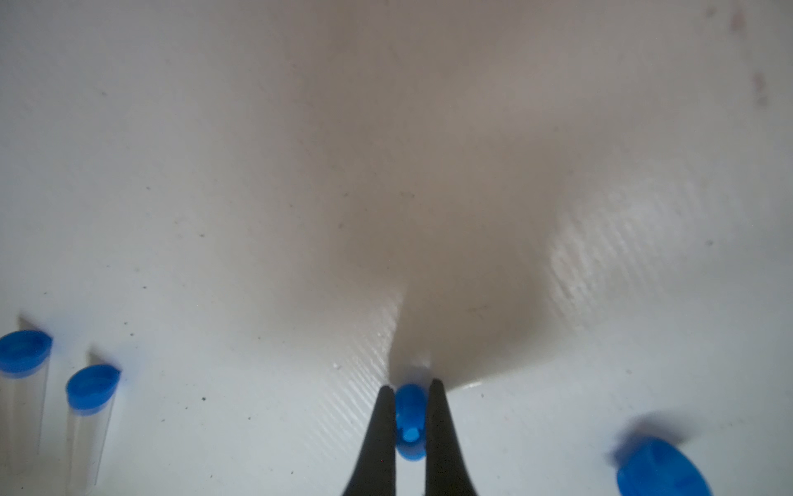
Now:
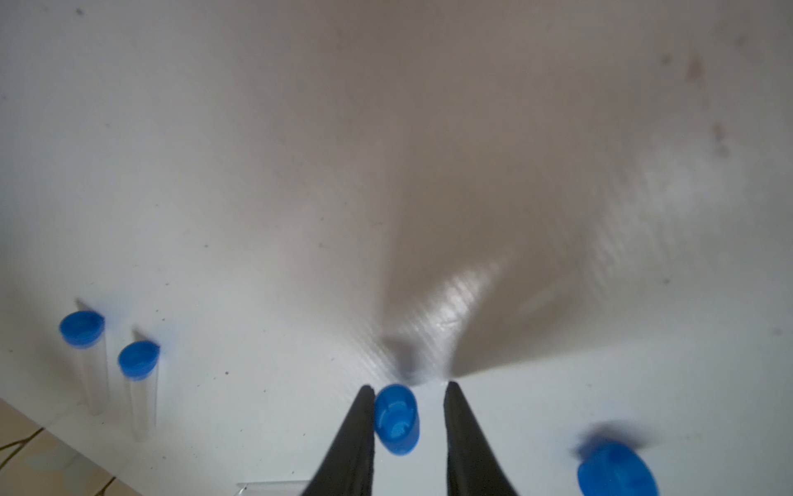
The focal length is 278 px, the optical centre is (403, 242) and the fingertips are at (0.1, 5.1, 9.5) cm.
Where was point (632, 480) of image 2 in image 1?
[678, 479]
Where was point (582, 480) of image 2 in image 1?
[624, 487]
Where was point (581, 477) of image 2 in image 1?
[621, 484]
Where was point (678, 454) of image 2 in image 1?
[724, 445]
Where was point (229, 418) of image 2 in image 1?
[197, 458]
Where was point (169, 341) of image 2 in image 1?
[135, 363]
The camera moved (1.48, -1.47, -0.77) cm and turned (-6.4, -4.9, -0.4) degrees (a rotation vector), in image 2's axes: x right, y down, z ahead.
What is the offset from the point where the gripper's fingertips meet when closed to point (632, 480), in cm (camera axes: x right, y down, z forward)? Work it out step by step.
Match in image 1: (678, 479)
Lens distortion: small
With the camera's turn undone = (678, 479) rotated by (6.4, 4.9, 0.4) degrees = (700, 450)
Disparity in x = 700 - 632 = 68 px
Pixels from centre = 700 - 403 = 297 px
Depth = (focal length * move right - pixels from centre * move ahead) / disparity = (278 * 1.48 - 297 * (-0.77)) / 68 = (411.44 - (-228.69)) / 68 = 640.13 / 68 = 9.4 cm
Right of the camera: about 7.7 cm
Down from the camera: about 7.5 cm
From the fingertips = (right, down, depth) - fingertips = (7.7, 7.5, 9.4) - (0.1, 5.1, 9.5) = (7.6, 2.4, -0.1) cm
If I closed now, would that point be between the fingertips? no
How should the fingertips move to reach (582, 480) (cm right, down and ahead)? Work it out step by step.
Match in image 1: (624, 487)
Lens distortion: small
With the camera's turn undone = (624, 487) rotated by (6.4, 4.9, 0.4) degrees = (641, 453)
Disparity in x = 641 - 582 = 59 px
Pixels from centre = 641 - 403 = 238 px
Depth = (focal length * move right - pixels from centre * move ahead) / disparity = (278 * 1.48 - 238 * (-0.77)) / 59 = (411.44 - (-183.26)) / 59 = 594.7 / 59 = 10.1 cm
Right of the camera: about 6.5 cm
Down from the camera: about 8.1 cm
From the fingertips = (right, down, depth) - fingertips = (6.5, 8.1, 10.1) - (0.1, 5.1, 9.5) = (6.4, 3.0, 0.6) cm
If I closed now, would that point be between the fingertips? no
